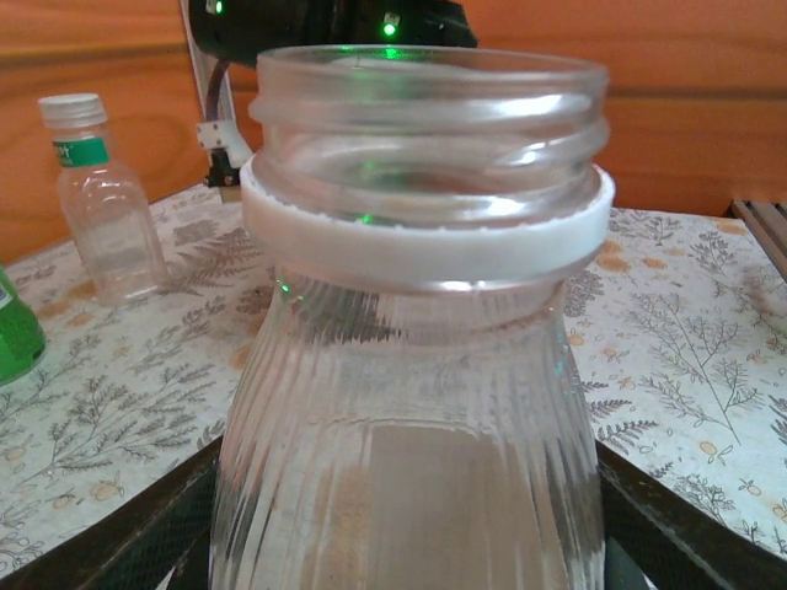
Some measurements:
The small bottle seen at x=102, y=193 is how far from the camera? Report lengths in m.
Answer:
It's about 0.364 m away.
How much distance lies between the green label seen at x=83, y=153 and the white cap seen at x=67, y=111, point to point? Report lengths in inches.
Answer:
Close to 1.2 in.
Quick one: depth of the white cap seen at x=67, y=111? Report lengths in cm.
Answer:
33.8 cm from the camera.
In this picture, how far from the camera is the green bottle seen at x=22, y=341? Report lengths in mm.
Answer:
Its depth is about 319 mm.
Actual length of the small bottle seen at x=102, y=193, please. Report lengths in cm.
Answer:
Looks like 16.0 cm.
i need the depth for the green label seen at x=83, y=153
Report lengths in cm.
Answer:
35.1 cm or so.
